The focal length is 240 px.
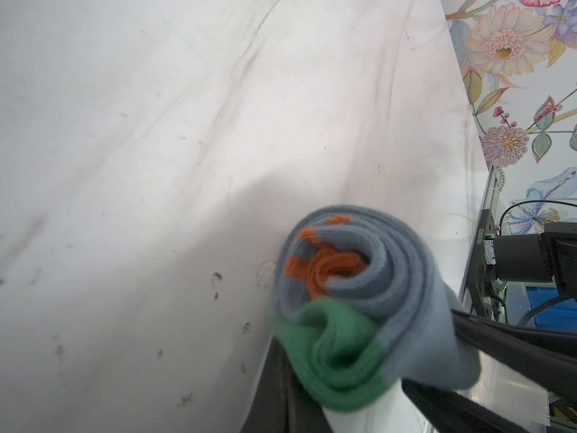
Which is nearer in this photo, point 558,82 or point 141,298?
point 141,298

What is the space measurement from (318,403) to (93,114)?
0.338 ft

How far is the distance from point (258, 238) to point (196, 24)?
9.2cm

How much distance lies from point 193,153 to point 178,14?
0.056m

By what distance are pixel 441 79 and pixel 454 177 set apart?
15.3cm

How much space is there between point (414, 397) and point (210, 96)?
147 mm

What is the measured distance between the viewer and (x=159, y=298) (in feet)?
0.270

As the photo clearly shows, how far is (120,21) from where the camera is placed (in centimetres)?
8.4

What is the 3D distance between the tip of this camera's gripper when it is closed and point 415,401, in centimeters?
6.0

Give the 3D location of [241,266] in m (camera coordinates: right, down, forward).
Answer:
(-0.020, 0.020, 0.104)

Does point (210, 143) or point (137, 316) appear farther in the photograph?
point (210, 143)

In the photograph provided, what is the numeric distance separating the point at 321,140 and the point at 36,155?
12.8 centimetres

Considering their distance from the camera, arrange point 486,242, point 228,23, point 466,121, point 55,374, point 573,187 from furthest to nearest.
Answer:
point 573,187, point 466,121, point 486,242, point 228,23, point 55,374

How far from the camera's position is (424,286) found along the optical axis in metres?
0.069

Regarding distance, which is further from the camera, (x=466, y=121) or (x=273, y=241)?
(x=466, y=121)

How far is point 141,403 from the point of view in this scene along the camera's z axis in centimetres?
7.6

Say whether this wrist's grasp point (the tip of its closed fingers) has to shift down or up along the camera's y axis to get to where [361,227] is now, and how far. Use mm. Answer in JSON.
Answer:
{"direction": "up", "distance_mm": 45}

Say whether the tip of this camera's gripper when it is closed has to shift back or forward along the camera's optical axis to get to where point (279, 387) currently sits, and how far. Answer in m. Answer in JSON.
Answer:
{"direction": "back", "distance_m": 0.026}

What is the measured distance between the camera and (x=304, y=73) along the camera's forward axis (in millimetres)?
149

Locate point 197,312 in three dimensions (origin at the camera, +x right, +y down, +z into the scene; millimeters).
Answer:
(-34, 33, 90)

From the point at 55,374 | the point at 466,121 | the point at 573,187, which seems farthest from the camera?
the point at 573,187

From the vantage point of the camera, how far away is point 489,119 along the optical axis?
1.813ft

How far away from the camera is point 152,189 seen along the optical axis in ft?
0.275

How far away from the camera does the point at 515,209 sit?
59.9 cm

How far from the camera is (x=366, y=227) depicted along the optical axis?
0.085 metres

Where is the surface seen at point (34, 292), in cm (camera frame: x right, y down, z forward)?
(-6.7, 1.8, 6.3)

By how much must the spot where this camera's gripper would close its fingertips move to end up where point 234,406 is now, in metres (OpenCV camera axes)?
(-0.019, 0.020, 0.000)
